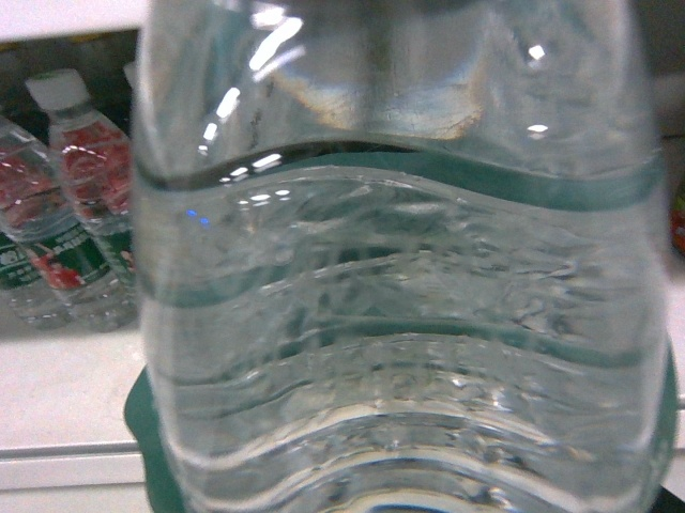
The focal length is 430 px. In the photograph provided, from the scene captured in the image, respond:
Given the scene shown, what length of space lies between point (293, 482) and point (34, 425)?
1.129ft

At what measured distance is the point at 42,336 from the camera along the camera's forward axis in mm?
417

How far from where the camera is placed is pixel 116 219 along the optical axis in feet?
1.050

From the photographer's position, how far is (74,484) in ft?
1.098

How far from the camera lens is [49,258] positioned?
34.4 cm

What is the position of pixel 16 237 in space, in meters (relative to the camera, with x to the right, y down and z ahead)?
(-0.261, -0.022, 0.333)

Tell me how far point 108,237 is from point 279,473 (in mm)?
287

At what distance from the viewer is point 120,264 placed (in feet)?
1.137

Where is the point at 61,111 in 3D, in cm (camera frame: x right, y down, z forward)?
(-19.6, -10.5, 28.9)

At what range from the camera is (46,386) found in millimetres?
370

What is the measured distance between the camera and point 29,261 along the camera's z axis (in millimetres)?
373

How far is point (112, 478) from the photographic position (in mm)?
329
